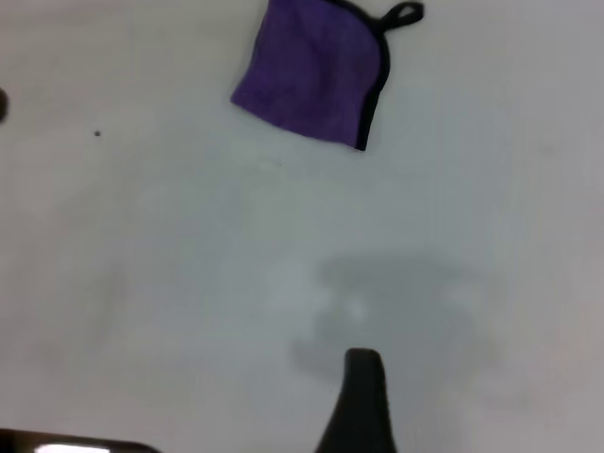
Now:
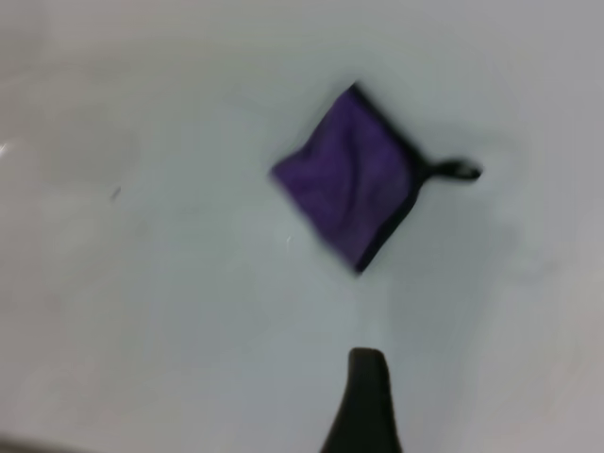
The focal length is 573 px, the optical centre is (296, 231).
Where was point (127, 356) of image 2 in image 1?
[120, 306]
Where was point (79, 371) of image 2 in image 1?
[68, 330]
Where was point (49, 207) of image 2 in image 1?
[27, 157]
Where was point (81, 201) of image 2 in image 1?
[60, 147]
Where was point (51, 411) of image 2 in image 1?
[39, 380]
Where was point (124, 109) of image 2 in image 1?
[98, 49]
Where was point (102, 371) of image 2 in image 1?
[93, 327]
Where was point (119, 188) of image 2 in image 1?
[99, 129]
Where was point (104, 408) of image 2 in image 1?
[98, 368]
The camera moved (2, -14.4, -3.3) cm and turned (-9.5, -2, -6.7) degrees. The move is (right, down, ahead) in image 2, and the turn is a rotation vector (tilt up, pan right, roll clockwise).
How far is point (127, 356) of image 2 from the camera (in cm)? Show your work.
Same point in image 1: (120, 306)
Lens distortion: small
Corrected for the turn = (120, 306) rotated by (9.5, 2, 6.7) degrees = (141, 191)
Parallax in y = 191 − 356 = -165 px
Pixels from centre = 191 − 231 = -40 px
Depth = (focal length × move down − pixels from centre × move ahead) / parallax = (573 × (-14.4) − (-40) × (-3.3)) / (-165) = (-8251.2 − 132) / (-165) = -8383.2 / (-165) = 50.8 cm
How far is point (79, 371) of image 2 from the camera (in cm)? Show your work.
Same point in image 1: (68, 330)
Lens distortion: small
Corrected for the turn = (68, 330) rotated by (9.5, 2, 6.7) degrees = (89, 208)
Parallax in y = 208 − 371 = -163 px
Pixels from centre = 208 − 231 = -23 px
Depth = (focal length × move down − pixels from centre × move ahead) / parallax = (573 × (-14.4) − (-23) × (-3.3)) / (-163) = (-8251.2 − 75.9) / (-163) = -8327.1 / (-163) = 51.1 cm
